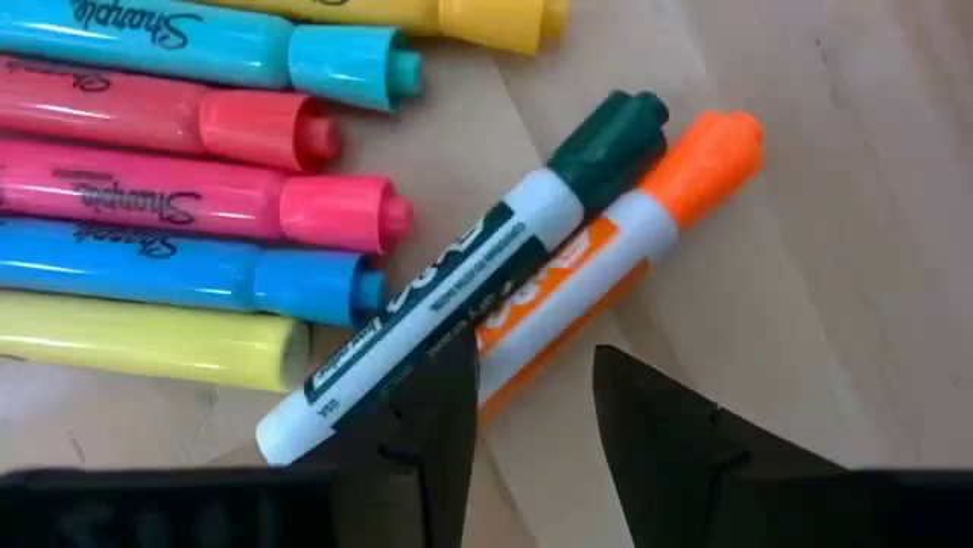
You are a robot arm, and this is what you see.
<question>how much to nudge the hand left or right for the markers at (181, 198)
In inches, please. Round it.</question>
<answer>Left: 3 inches.</answer>
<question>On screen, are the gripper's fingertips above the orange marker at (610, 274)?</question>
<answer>No.</answer>
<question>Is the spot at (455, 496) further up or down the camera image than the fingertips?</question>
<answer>In the camera image, the spot at (455, 496) appears further down.</answer>
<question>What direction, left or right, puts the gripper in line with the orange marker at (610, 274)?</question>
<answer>Right.</answer>
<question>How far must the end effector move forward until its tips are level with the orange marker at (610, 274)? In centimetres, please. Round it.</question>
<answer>1 centimetre.</answer>
